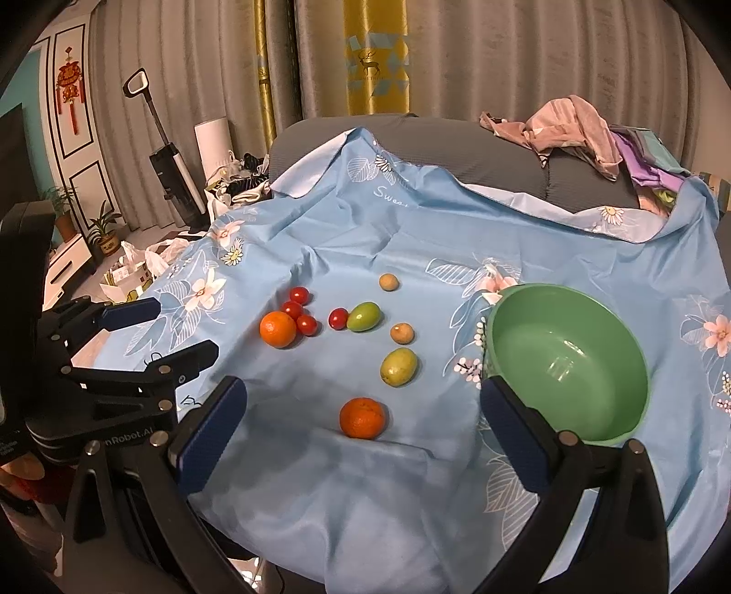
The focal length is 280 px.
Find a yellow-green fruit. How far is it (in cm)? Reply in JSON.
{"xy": [399, 367], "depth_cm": 28.2}
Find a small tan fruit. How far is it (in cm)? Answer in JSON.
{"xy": [402, 332], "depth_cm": 32.9}
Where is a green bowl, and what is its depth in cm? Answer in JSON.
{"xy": [594, 411], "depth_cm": 22.6}
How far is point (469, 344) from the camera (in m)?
0.297
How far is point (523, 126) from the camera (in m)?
0.565
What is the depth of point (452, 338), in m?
0.340
